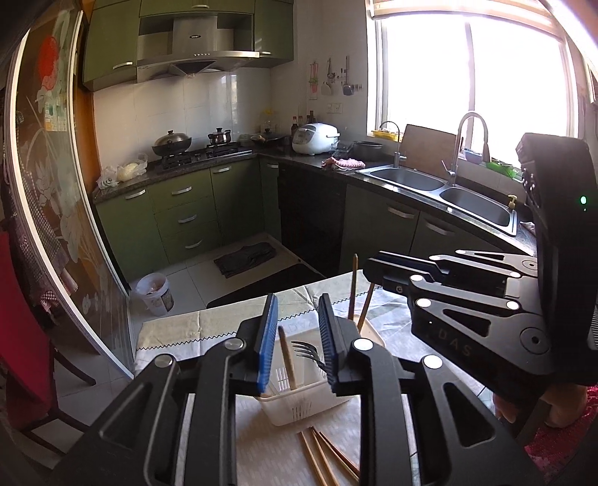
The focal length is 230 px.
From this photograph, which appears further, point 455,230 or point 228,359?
point 455,230

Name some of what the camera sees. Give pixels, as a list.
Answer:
- chopstick (287,361)

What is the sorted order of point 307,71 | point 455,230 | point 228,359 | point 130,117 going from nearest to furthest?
1. point 228,359
2. point 455,230
3. point 130,117
4. point 307,71

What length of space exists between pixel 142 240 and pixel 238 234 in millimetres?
800

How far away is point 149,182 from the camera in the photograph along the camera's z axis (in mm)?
1254

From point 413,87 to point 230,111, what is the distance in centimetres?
159.1

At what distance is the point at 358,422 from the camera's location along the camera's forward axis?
0.851ft

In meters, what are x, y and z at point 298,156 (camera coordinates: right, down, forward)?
(0.011, -0.586, 1.448)

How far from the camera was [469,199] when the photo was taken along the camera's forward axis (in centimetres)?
89.9

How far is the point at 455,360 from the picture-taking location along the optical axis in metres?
0.072

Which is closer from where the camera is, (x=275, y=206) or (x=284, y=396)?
(x=284, y=396)

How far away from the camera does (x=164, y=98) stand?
1418mm

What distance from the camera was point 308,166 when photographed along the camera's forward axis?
123.7 cm

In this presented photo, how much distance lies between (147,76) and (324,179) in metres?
1.628

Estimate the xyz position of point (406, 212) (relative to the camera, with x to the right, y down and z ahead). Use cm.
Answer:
(44.5, -13.3, 85.4)

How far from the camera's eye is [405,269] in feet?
0.454

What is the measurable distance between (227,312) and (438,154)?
4.226ft

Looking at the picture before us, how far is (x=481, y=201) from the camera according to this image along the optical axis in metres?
0.850
